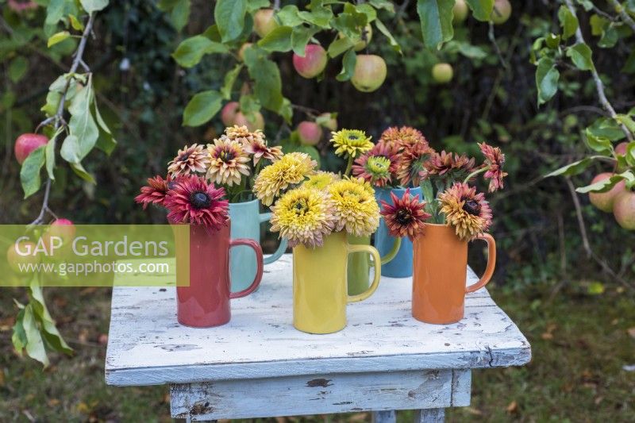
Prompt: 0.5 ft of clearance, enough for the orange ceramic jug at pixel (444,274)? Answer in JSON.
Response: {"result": true}

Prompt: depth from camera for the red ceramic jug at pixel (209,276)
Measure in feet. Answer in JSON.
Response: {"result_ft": 5}

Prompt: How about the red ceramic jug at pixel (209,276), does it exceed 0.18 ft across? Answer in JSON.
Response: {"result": true}

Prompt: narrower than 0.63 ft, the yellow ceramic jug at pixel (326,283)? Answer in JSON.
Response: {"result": true}

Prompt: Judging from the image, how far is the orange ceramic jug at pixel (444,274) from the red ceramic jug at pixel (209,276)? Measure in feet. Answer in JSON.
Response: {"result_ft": 1}

